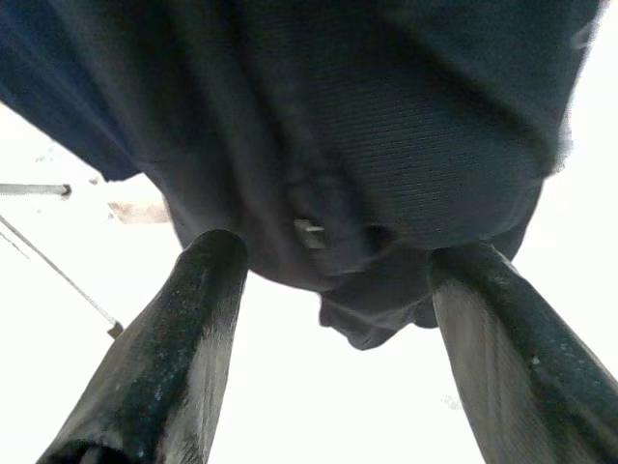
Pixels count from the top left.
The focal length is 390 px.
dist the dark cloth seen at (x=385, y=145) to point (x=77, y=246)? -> Roughly 40.2 inches
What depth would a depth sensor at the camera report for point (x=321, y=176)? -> Roughly 3.2 inches
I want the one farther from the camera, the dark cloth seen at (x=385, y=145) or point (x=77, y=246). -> Point (x=77, y=246)
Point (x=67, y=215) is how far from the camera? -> Roughly 37.9 inches
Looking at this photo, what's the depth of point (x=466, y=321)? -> Roughly 3.0 inches
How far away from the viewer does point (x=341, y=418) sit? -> Roughly 27.0 inches
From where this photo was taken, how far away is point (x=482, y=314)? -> Roughly 2.8 inches
